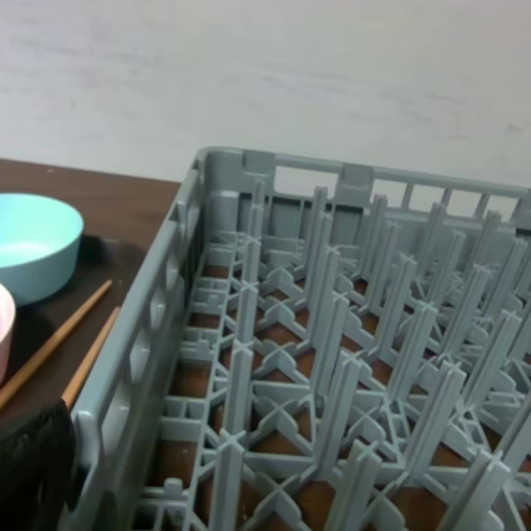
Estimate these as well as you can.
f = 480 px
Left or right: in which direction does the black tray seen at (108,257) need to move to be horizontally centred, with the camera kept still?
right
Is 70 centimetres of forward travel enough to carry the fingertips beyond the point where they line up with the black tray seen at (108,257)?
yep
